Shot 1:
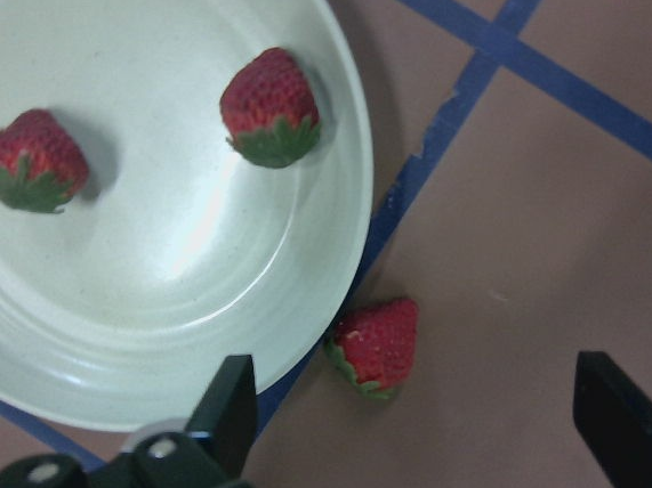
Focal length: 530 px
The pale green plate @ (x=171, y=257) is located 0.103 metres from the end effector's fingertips.
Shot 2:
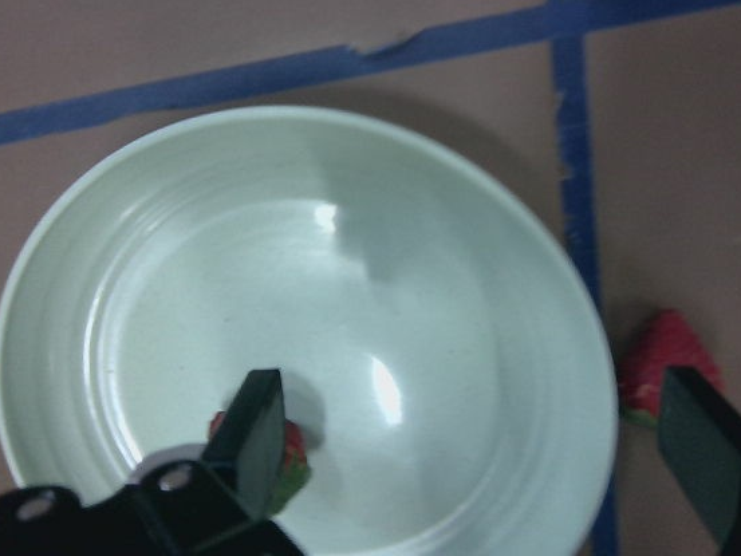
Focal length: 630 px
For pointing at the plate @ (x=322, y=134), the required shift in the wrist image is up.
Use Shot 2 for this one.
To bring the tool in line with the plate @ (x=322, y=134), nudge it left.
